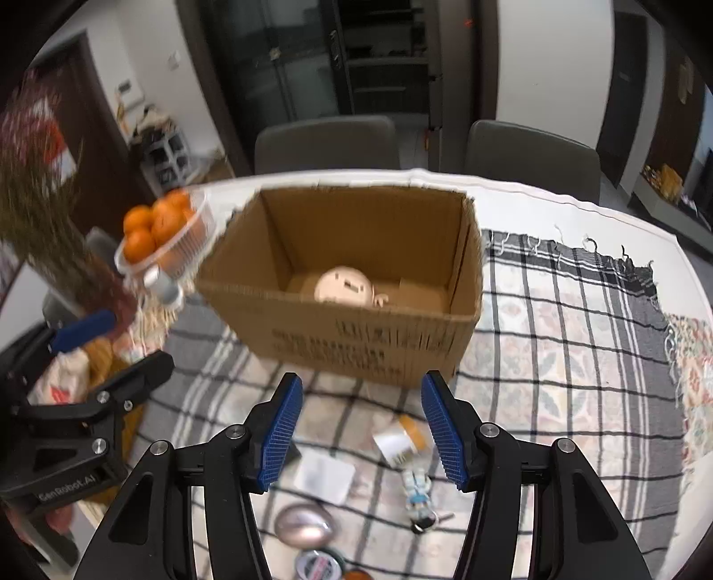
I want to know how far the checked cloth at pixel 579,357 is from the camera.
about 26.6cm

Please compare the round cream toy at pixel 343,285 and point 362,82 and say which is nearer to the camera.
the round cream toy at pixel 343,285

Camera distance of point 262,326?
about 23.3cm

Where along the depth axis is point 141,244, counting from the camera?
about 36.4cm

